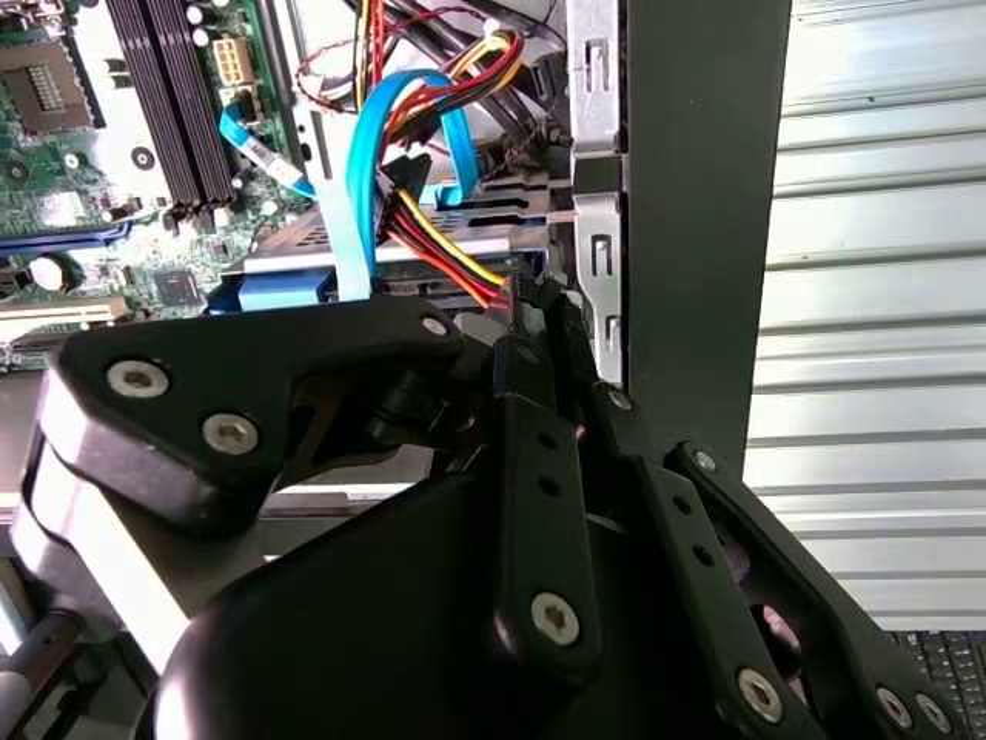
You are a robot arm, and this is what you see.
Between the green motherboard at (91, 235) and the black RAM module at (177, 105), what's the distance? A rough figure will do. 0.09 m
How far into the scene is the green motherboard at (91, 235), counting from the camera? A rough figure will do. 0.33 m
